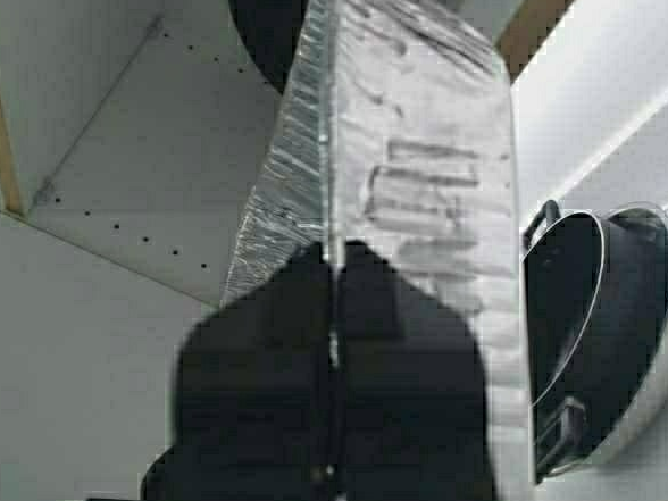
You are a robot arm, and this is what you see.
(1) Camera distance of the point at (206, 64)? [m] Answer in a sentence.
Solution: From the viewpoint of this photo, the point at (206, 64) is 0.837 m away.
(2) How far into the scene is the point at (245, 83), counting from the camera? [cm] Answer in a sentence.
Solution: The depth of the point at (245, 83) is 83.6 cm.
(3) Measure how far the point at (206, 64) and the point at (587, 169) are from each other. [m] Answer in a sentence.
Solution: Measured in 3D, the distance from the point at (206, 64) to the point at (587, 169) is 0.455 m.
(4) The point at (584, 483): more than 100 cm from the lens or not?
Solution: No.
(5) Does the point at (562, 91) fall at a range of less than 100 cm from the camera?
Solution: Yes.
